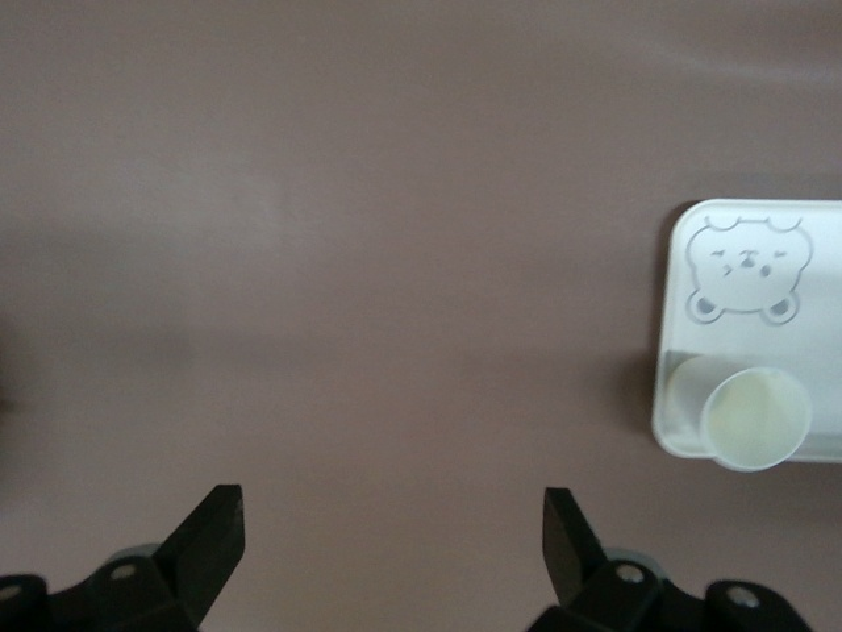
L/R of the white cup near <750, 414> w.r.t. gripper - right
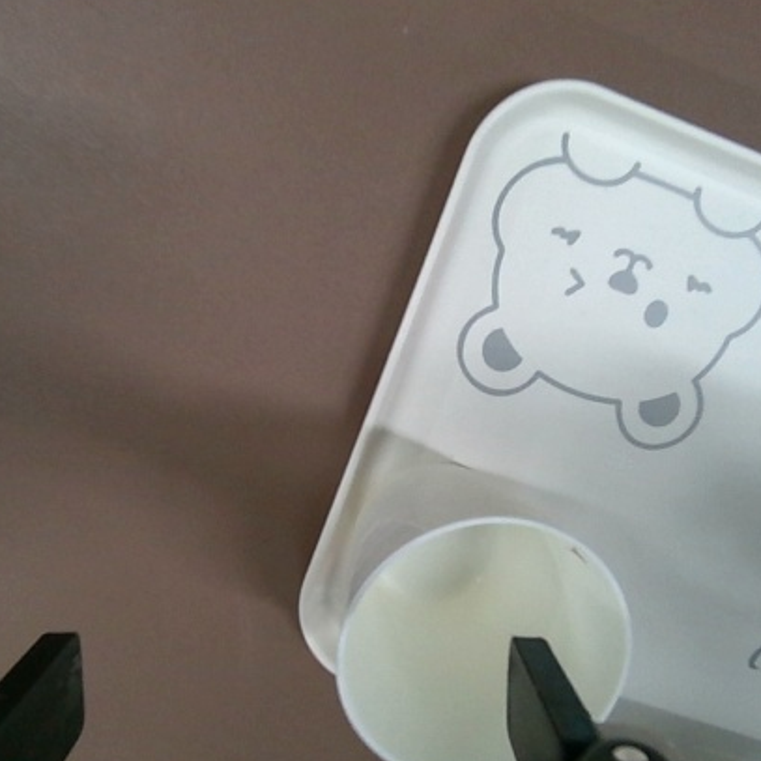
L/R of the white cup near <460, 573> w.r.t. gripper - right
